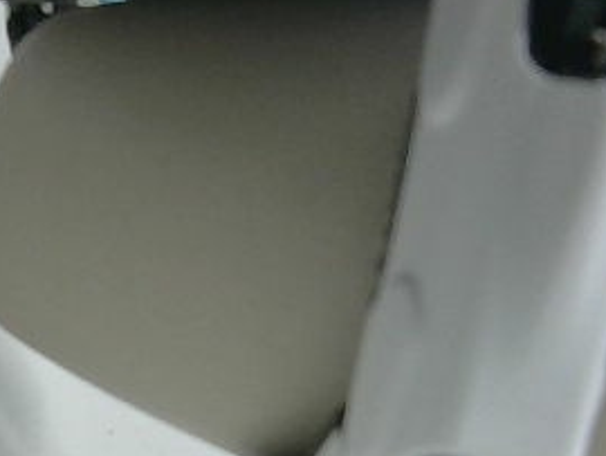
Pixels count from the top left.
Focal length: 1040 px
How far are the spot @ (194, 236) and the point at (515, 180) from each other in centimeters?
=> around 4.5cm
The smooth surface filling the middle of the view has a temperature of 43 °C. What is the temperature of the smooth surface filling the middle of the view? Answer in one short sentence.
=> Its temperature is 43 °C.
What's the camera depth reading for the spot @ (194, 236) in centimeters?
=> around 11.2cm
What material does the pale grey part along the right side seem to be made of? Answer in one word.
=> Plastic
what is distance of the point at (295, 358) to the camera
Give it in centimeters.
=> around 11.0cm
which one closer to camera, the point at (515, 180) or the point at (140, 19)?
=> the point at (515, 180)
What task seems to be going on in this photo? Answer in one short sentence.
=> The view is too close and blurry to tell what task is going on.
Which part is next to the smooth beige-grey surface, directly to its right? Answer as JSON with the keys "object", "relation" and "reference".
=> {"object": "pale grey part", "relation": "next to", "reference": "smooth beige-grey surface"}
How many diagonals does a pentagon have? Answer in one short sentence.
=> A pentagon has five diagonals.
